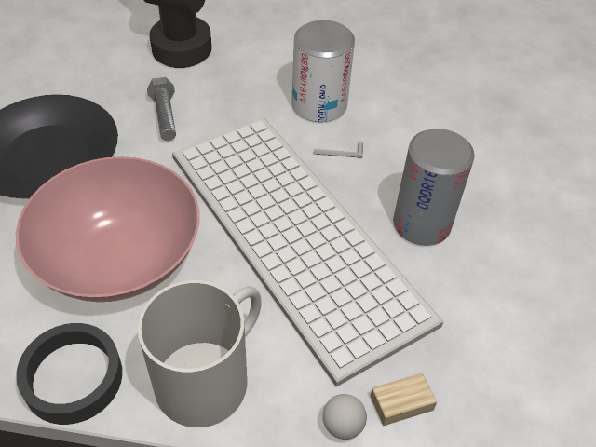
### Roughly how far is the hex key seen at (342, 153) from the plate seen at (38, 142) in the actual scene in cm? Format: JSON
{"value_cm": 38.1}

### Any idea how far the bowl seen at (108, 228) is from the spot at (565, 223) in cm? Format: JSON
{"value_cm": 52.3}

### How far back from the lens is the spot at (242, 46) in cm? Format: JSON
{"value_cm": 100.7}

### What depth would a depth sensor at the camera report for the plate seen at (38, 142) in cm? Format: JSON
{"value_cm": 86.1}

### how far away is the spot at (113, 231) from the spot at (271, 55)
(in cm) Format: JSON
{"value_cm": 37.4}

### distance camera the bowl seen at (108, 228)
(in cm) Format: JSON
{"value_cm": 77.7}

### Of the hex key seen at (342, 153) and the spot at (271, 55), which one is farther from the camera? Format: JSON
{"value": "spot at (271, 55)"}

